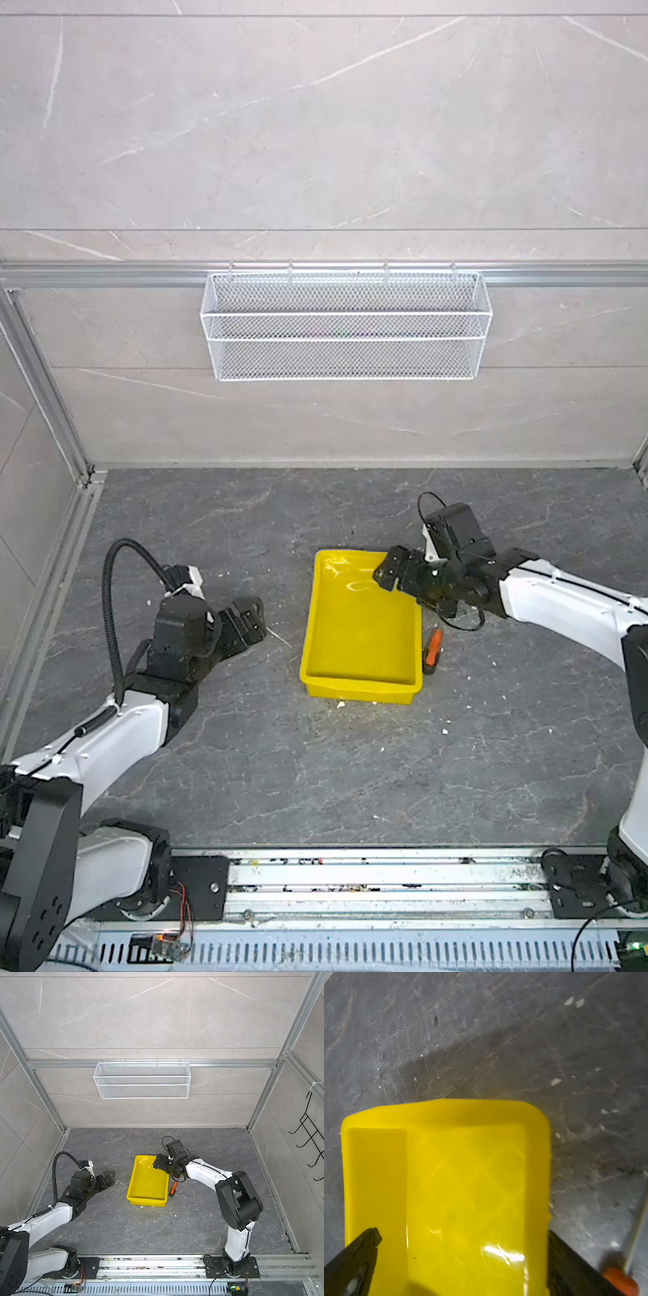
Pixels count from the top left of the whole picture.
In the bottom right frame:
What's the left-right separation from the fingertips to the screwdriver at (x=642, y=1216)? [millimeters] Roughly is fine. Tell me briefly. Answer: That's 112 mm to the right.
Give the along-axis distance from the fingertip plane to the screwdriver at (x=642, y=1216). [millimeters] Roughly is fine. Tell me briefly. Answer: About 15 mm along the axis.
